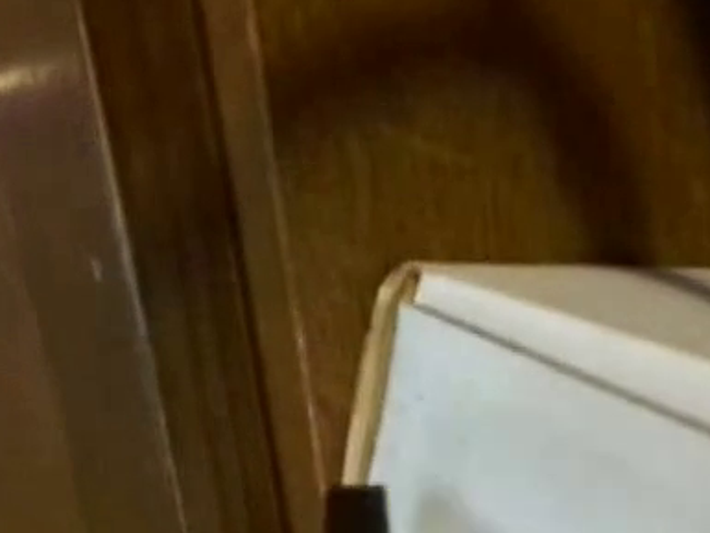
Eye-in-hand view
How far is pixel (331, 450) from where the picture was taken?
7.6 in.
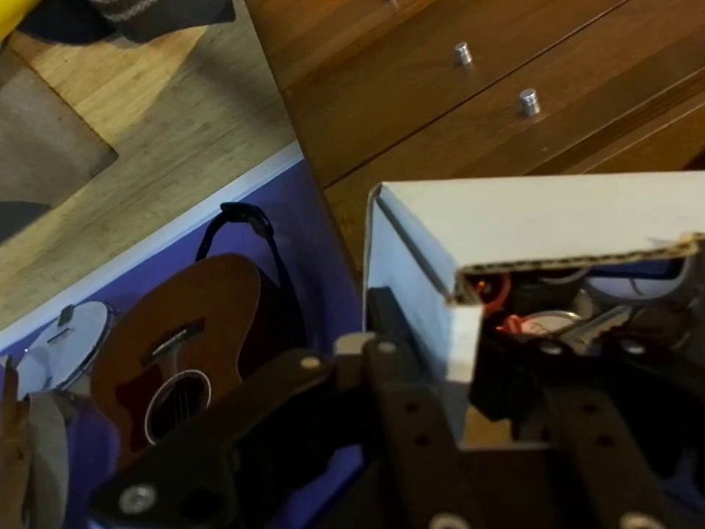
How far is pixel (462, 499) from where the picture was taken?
2.9 in.
